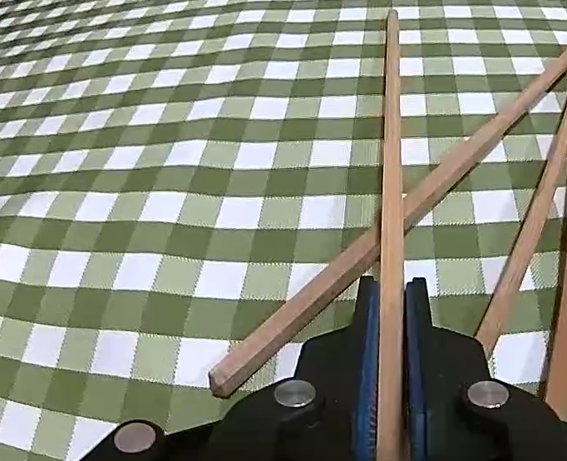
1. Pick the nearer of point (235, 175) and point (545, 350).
point (545, 350)
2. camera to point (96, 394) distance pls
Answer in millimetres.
141mm
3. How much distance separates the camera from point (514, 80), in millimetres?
204mm
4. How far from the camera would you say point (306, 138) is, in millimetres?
198mm
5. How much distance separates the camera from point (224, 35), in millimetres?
265mm
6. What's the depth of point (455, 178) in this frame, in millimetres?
168mm
